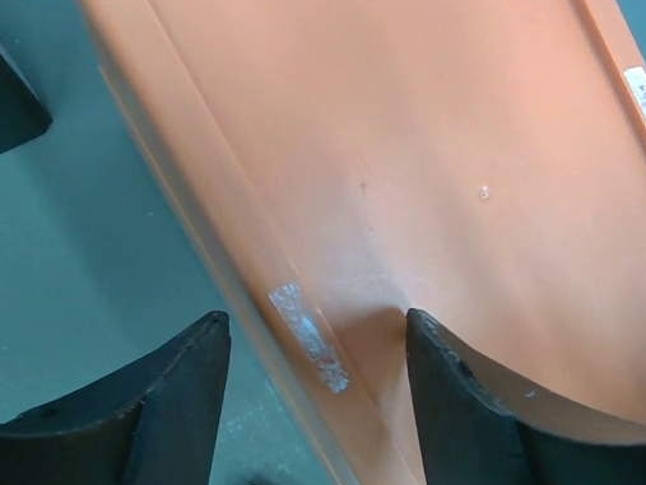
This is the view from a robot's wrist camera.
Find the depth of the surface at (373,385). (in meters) Roughly 0.142 meters from the viewpoint.
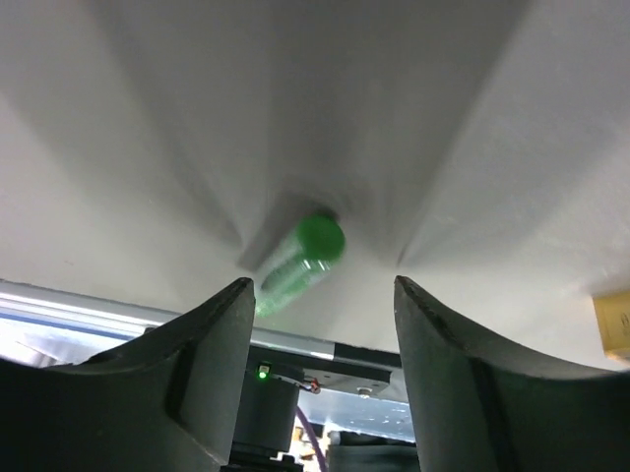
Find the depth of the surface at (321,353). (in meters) Roughly 0.296 meters from the viewpoint.
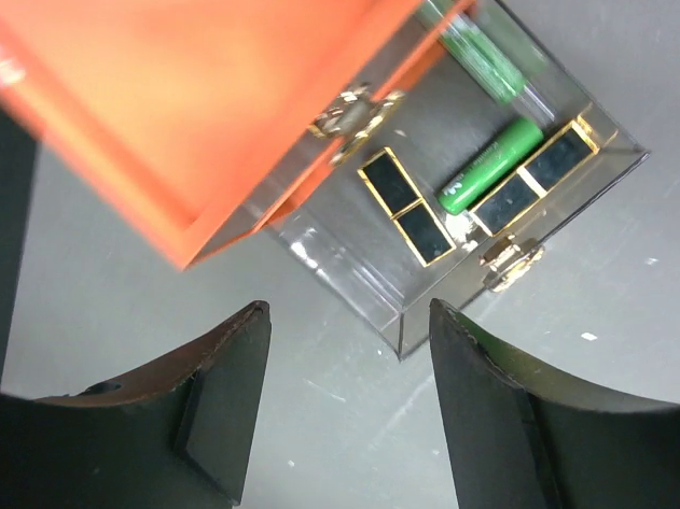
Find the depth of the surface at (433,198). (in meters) Roughly 0.276 meters from the viewpoint.
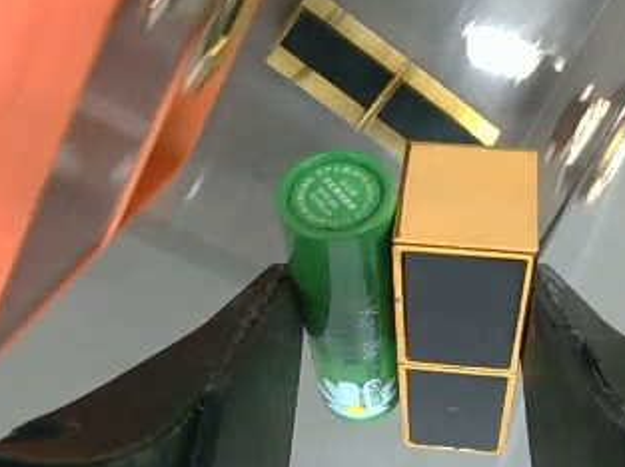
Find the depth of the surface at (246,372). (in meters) Roughly 0.104 meters from the viewpoint.
